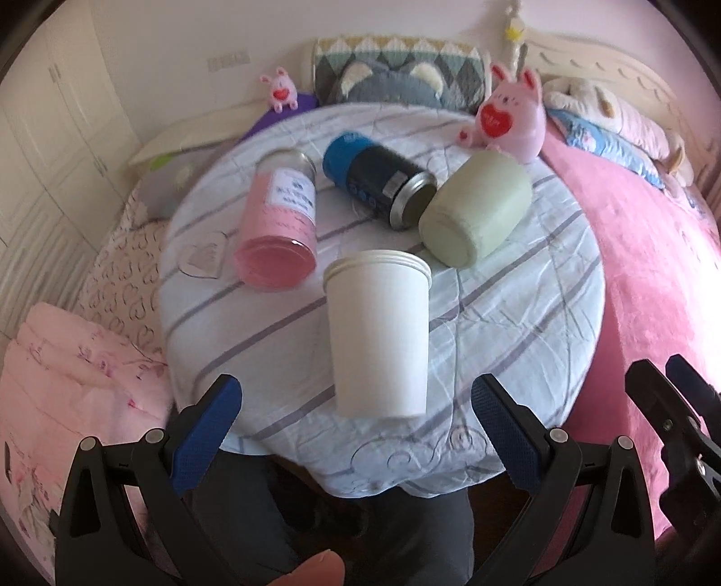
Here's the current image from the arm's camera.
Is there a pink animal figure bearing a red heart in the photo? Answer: Yes, there is.
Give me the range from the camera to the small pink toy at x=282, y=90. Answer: 0.742 meters
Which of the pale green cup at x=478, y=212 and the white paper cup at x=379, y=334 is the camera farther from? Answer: The pale green cup
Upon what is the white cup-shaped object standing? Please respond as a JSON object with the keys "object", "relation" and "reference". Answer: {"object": "white cup-shaped object", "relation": "on", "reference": "round table with a striped, light-coloured cover"}
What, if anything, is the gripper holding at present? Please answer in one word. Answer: Nothing
